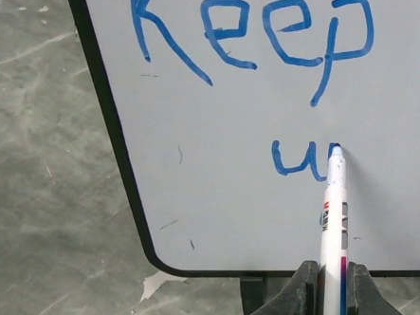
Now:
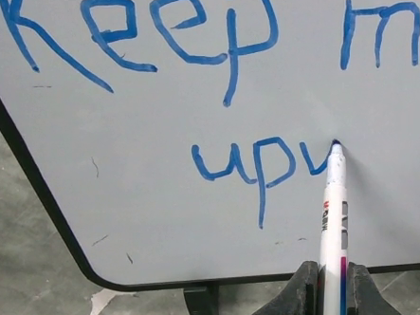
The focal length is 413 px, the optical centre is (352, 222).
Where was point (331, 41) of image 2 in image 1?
[419, 54]
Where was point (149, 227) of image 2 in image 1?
[217, 215]
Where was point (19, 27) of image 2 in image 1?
[142, 20]
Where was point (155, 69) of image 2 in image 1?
[254, 67]
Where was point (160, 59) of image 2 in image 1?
[262, 58]
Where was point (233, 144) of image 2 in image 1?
[311, 142]
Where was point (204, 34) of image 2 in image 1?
[306, 38]
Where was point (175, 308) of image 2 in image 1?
[223, 297]
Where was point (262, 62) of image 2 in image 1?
[353, 68]
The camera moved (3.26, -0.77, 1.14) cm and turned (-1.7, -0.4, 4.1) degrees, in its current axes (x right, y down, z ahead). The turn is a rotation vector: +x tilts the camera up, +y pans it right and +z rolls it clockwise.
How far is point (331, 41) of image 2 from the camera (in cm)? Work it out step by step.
Same point in image 1: (419, 54)
Lens distortion: small
Without the rotation = (419, 54) rotated by (1.7, 0.4, -4.1) degrees = (410, 35)
Disparity in x = 410 - 331 = 79 px
Pixels from centre = 410 - 352 = 58 px
Depth = (focal length · move right - pixels from centre · move ahead) / disparity = (413 · 3.26 - 58 · 1.14) / 79 = (1346.38 - 66.12) / 79 = 1280.26 / 79 = 16.2 cm
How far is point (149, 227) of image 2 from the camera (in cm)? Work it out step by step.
Same point in image 1: (217, 215)
Lens distortion: small
Without the rotation = (217, 215) rotated by (1.7, 0.4, -4.1) degrees = (220, 212)
Disparity in x = 220 - 149 = 71 px
Pixels from centre = 220 - 352 = -132 px
Depth = (focal length · move right - pixels from centre · move ahead) / disparity = (413 · 3.26 - (-132) · 1.14) / 71 = (1346.38 - (-150.48)) / 71 = 1496.86 / 71 = 21.1 cm
